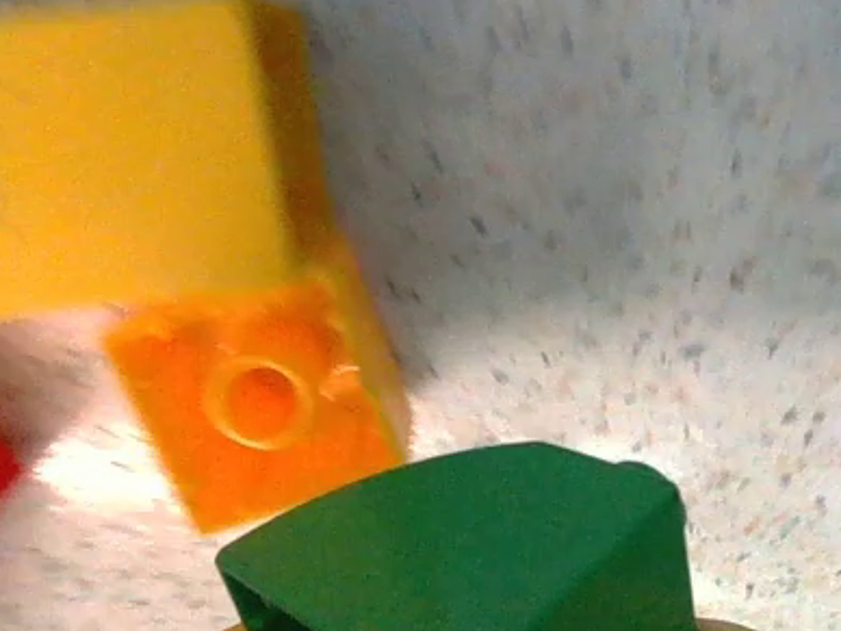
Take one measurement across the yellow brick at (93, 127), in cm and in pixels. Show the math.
Actual size ~ 3.1 cm
Endpoints: (80, 3), (113, 301)
Size in the image = sqrt((113 - 80)**2 + (301 - 3)**2) = 300 px
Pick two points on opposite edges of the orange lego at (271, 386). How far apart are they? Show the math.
Actual size ~ 3.4 cm
Endpoints: (151, 433), (386, 342)
Size in the image = sqrt((386 - 151)**2 + (433 - 342)**2) = 252 px
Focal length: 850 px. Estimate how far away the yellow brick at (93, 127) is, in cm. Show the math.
Distance = focal length * actual size / size in the image = 850 * 3.1 / 300 = 8.8 cm
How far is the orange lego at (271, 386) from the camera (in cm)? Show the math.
Distance = focal length * actual size / size in the image = 850 * 3.4 / 252 = 11.5 cm
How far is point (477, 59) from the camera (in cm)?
11.7
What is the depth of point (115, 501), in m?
0.14
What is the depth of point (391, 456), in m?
0.12
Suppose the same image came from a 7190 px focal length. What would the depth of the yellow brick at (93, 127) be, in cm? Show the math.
Distance = focal length * actual size / size in the image = 7190 * 3.1 / 300 = 74.3 cm
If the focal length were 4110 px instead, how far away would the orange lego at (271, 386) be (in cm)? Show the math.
Distance = focal length * actual size / size in the image = 4110 * 3.4 / 252 = 55.5 cm
